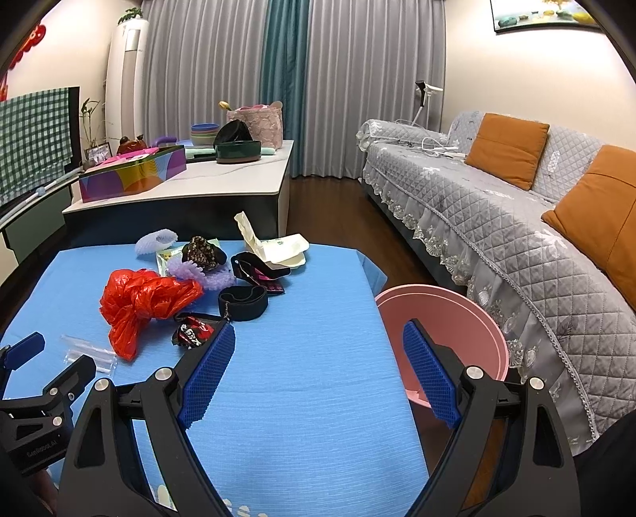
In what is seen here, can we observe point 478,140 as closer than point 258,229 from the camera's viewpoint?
No

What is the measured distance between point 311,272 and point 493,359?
1.104ft

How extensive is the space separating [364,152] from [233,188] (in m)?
1.53

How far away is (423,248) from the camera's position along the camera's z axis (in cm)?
87.1

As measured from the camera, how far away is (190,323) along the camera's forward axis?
9.72 inches

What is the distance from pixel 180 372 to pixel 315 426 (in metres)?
0.16

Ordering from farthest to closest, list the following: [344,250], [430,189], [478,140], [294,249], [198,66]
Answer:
[198,66] > [478,140] > [430,189] > [344,250] > [294,249]

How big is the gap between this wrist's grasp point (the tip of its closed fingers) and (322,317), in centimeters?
17.3

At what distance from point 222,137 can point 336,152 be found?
5.085 feet

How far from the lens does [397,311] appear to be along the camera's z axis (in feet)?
1.38

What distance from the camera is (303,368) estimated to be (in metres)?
0.23

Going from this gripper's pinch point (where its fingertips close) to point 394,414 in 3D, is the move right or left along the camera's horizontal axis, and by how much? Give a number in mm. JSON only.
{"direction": "right", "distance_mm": 71}

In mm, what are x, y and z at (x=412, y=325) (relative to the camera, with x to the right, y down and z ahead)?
(43, 29, 103)

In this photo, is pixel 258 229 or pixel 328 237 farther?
pixel 328 237

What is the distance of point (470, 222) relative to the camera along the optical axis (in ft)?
1.92

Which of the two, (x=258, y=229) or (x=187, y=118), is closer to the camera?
(x=258, y=229)

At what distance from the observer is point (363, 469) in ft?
0.47

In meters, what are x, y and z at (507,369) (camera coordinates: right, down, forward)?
(0.271, 0.155, 0.247)

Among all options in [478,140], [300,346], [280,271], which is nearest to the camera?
[300,346]

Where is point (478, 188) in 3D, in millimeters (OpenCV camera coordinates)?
(482, -220, 597)

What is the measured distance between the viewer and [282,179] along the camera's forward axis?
0.48m

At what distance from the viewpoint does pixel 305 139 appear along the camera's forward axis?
77.61 inches

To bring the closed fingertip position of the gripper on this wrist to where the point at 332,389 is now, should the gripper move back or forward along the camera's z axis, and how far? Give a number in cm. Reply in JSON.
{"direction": "forward", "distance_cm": 8.5}

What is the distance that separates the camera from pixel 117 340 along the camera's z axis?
192 mm

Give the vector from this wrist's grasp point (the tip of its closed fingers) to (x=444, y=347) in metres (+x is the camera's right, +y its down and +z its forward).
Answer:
(0.050, -0.002, -0.044)

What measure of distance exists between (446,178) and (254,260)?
70.8 cm

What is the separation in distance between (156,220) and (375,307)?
0.42 meters
